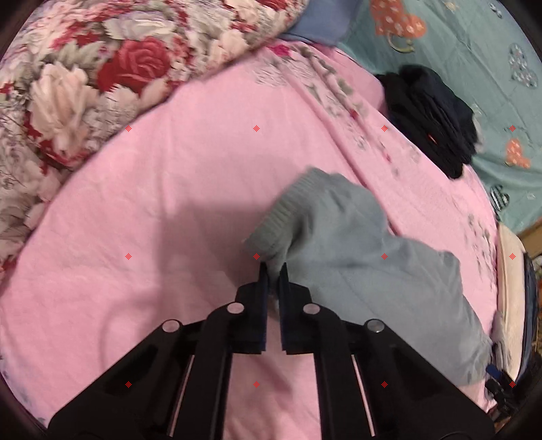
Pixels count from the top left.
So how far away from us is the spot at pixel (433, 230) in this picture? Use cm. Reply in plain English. Around 26.1 cm.
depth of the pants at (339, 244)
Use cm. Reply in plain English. Depth: 15.4 cm.
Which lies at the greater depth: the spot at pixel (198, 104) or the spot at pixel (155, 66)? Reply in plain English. That's the spot at pixel (198, 104).
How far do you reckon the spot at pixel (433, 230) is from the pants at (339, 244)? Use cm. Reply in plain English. Looks like 23.6 cm.
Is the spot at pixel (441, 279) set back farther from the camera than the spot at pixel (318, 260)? Yep.
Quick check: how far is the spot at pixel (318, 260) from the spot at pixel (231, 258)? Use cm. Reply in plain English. ~6.3 cm
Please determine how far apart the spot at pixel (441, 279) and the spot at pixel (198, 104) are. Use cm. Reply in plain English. Around 37.7 cm.
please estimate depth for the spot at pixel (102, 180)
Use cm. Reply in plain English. The camera is 13.2 cm from the spot at pixel (102, 180).
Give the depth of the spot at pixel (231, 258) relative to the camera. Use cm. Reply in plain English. Roughly 14.9 cm.
